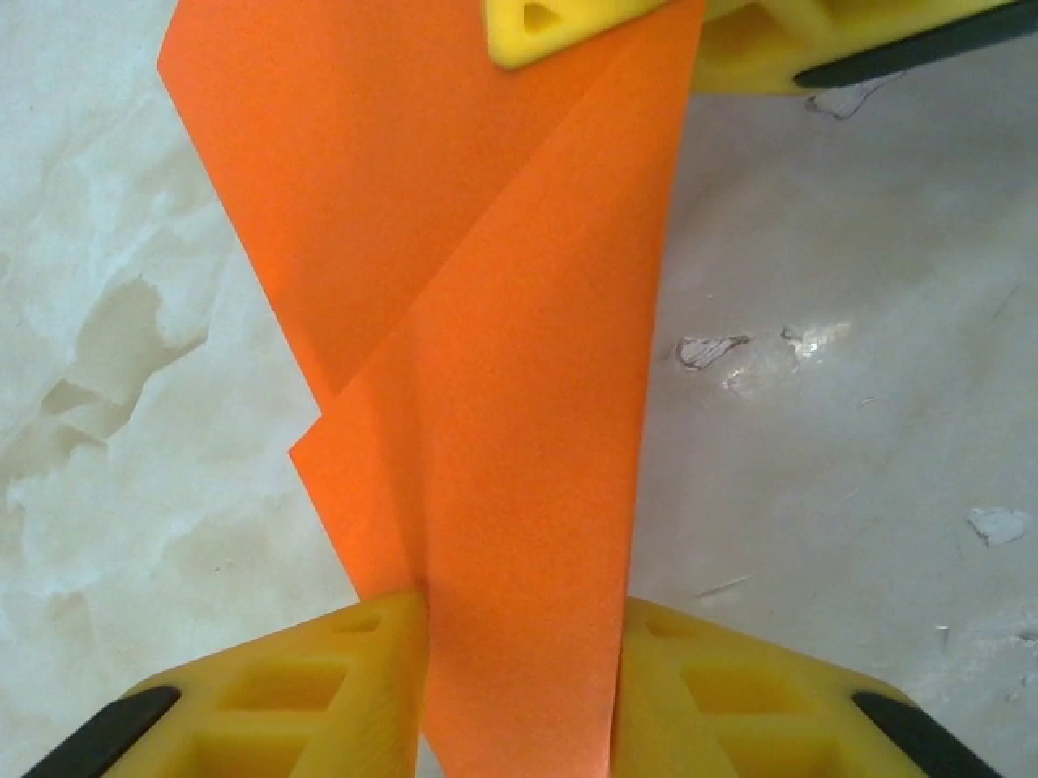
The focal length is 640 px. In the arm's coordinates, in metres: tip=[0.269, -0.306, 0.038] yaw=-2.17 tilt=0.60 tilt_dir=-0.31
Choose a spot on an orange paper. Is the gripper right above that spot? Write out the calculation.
Orange paper: at (448, 218)
Spot straight below the gripper: (513, 627)
Error right in the image ~ -0.012 m
Error up in the image ~ 0.064 m
Image right, in the arm's axes = (cos(yaw), sin(yaw)) = (cos(-2.17), sin(-2.17)) = (-0.564, -0.826)
Image up, in the arm's axes = (-sin(yaw), cos(yaw)) = (0.826, -0.564)
Move = error right * image right + error up * image up = -0.012 * (-0.564, -0.826) + 0.064 * (0.826, -0.564) = (0.060, -0.026) m
Target = tip + move = (0.269, -0.306) + (0.060, -0.026) = (0.329, -0.332) m
Length of the move = sqrt(0.060**2 + (-0.026)**2) = 0.065 m
Lined up (within 0.02 m)? 0.065 >= 0.02, so no
